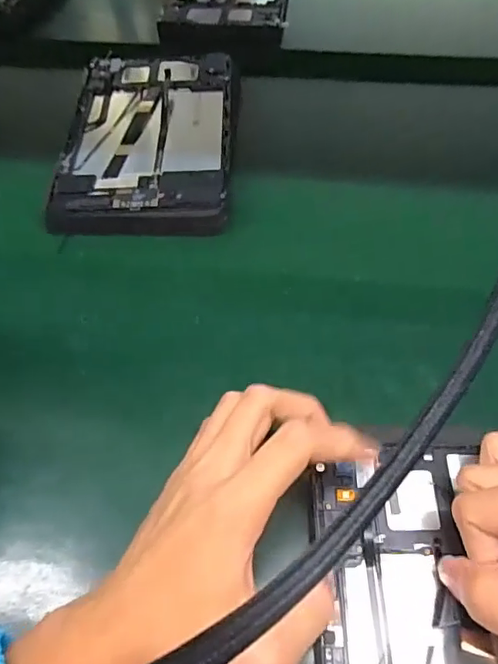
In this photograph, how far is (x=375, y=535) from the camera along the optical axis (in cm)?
28.0

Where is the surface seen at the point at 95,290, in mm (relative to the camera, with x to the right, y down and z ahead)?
(-120, -33, 419)

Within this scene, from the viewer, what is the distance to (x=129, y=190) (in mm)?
450

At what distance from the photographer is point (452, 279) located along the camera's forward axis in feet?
1.388

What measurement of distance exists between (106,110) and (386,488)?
51.0 cm

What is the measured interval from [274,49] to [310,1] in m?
0.229

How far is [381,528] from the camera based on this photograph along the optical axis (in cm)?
28.5

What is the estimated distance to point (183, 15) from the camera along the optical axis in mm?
644

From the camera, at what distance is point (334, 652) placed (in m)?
0.254

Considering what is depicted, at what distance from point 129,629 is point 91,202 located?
1.074ft

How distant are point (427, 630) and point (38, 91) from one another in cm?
64.5

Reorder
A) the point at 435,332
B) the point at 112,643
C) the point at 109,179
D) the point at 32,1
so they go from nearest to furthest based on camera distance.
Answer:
1. the point at 112,643
2. the point at 435,332
3. the point at 109,179
4. the point at 32,1

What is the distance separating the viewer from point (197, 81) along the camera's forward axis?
21.27 inches

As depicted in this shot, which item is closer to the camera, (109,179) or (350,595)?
(350,595)

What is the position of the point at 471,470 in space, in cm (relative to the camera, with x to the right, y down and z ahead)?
(11.4, 7.1, 27.3)

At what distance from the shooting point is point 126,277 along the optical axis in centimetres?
42.7

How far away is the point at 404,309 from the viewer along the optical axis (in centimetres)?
39.5

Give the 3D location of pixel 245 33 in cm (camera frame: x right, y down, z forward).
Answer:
(-0.4, -36.5, 63.9)

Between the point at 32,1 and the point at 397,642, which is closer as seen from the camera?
the point at 397,642

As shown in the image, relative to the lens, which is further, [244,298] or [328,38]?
[328,38]

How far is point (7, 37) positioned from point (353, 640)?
2.393 feet

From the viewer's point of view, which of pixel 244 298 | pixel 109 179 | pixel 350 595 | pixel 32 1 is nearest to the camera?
pixel 350 595

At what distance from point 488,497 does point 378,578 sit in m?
0.071
